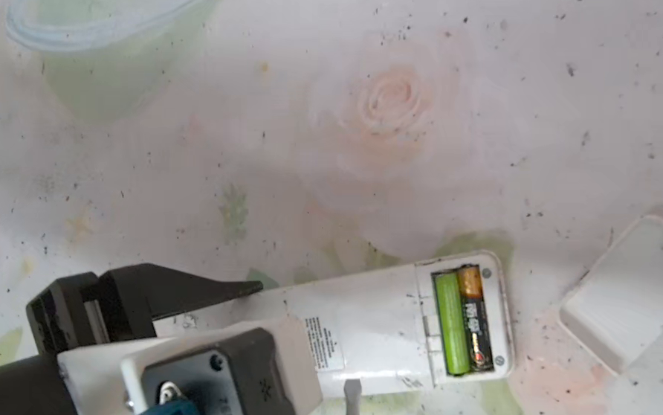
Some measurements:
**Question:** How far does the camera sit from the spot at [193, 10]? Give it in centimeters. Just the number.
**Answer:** 36

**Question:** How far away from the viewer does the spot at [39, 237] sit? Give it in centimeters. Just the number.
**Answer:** 39

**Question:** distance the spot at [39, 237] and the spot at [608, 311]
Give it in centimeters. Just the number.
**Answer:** 39

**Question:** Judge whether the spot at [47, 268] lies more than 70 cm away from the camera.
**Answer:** nope

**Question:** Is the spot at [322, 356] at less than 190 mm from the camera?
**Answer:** nope

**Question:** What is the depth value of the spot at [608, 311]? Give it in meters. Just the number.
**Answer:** 0.20

